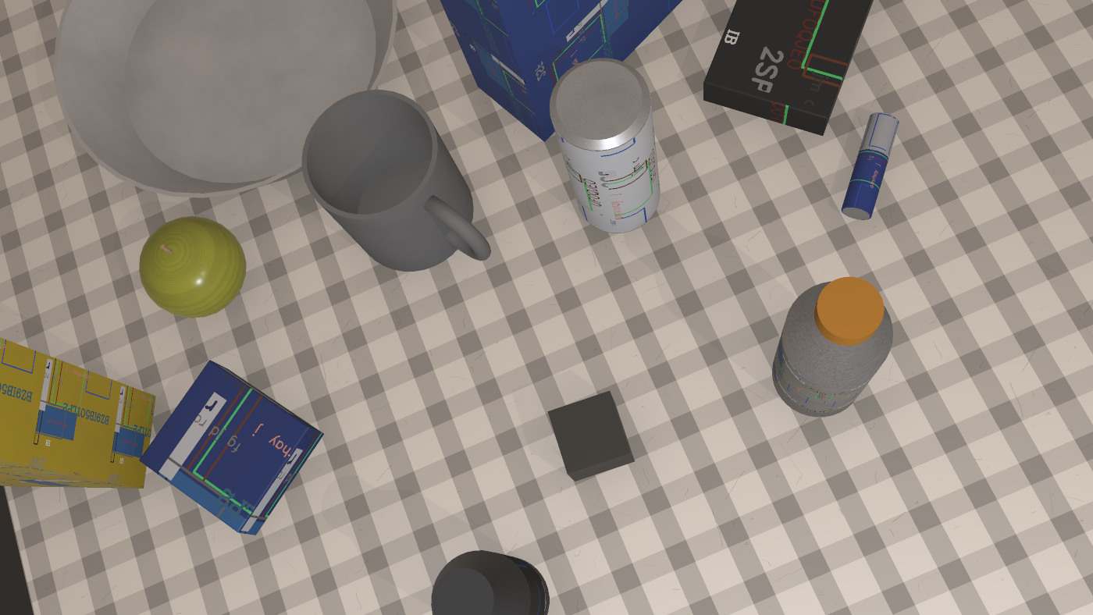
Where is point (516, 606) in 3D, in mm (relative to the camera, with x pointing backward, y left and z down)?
(-516, 15, 149)

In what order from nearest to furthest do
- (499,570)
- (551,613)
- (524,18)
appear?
(499,570)
(524,18)
(551,613)

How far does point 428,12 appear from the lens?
2.366 ft

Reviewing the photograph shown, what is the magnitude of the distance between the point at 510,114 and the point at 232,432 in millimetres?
271

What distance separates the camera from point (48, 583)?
648 millimetres

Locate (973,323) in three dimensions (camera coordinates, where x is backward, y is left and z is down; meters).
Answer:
(-0.610, -0.252, 0.009)

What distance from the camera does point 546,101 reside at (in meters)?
0.64

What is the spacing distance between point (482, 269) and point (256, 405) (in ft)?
0.53

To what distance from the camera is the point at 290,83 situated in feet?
2.35

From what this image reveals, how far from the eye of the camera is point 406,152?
26.65 inches

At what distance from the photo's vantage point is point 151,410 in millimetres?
665

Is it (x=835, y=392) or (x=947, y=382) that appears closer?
(x=835, y=392)

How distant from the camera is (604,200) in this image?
0.60 metres

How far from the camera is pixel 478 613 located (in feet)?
1.61

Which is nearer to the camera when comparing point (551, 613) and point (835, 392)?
point (835, 392)

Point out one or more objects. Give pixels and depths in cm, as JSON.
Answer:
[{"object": "can", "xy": [607, 143], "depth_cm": 53.0}, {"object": "block", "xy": [591, 436], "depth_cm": 58.6}]

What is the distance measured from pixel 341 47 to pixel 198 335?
22.0cm

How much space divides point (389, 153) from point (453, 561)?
0.28 metres
